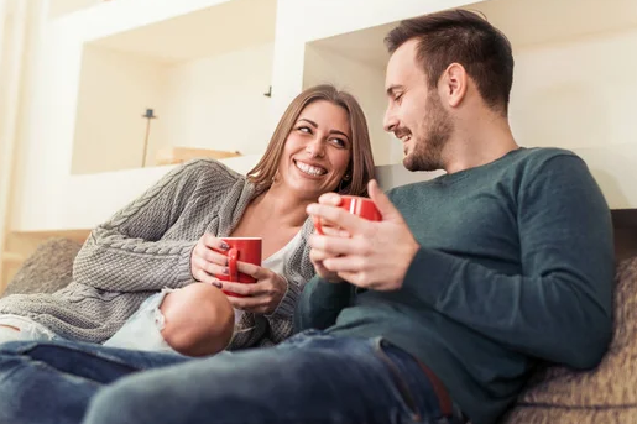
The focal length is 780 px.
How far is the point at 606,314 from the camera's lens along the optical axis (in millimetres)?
1203

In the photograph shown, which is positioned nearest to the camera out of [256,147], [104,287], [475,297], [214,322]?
[475,297]

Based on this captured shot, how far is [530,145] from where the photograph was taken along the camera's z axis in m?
2.11

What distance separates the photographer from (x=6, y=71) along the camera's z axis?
340cm

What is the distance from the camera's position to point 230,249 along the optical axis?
1.60m

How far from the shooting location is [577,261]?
3.86ft

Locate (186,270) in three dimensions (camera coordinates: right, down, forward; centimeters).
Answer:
(-31, 14, 182)

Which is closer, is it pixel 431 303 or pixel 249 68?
pixel 431 303

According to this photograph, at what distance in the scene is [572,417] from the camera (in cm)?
124

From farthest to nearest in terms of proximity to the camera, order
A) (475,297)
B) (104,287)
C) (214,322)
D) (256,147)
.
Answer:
(256,147), (104,287), (214,322), (475,297)

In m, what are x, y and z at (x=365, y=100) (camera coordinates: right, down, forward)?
(0.15, -0.35, 2.45)

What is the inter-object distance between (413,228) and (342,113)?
0.69 metres

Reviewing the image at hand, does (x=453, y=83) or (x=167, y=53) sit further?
(x=167, y=53)

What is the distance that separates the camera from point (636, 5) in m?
1.87

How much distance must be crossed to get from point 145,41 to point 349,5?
3.99 feet

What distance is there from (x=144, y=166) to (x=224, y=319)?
1.91 meters

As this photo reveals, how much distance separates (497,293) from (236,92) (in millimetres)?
2088

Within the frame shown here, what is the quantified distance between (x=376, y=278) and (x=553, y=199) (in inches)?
12.9

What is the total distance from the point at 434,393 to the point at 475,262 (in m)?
0.29

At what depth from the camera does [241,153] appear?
9.66ft

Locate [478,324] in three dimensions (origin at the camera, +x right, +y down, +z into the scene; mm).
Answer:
(238, 168, 1158)

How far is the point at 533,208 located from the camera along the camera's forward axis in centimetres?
128
